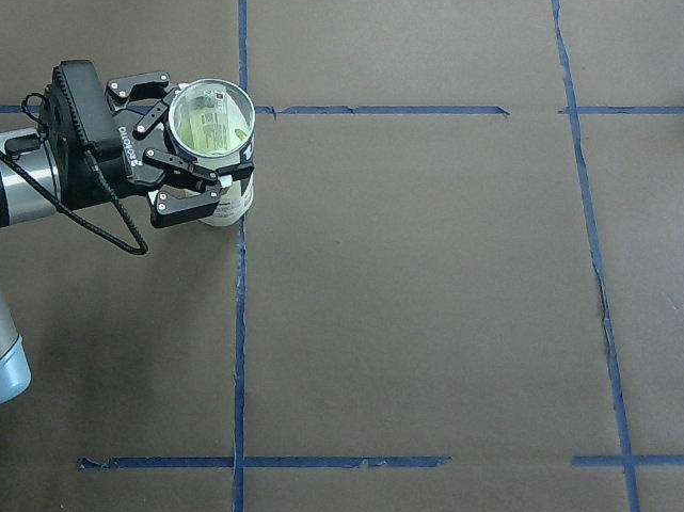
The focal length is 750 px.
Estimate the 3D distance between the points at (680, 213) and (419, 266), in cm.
31.0
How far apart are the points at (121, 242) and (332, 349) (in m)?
0.255
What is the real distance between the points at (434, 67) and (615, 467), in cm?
48.8
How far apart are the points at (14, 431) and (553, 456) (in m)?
0.552
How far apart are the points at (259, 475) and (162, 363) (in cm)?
15.2
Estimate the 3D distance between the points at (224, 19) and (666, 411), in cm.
66.8
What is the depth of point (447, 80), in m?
0.913
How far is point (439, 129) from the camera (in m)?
0.892
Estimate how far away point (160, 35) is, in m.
0.935
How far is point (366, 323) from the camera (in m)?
0.808
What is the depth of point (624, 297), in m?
0.820
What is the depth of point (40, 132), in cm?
58.3
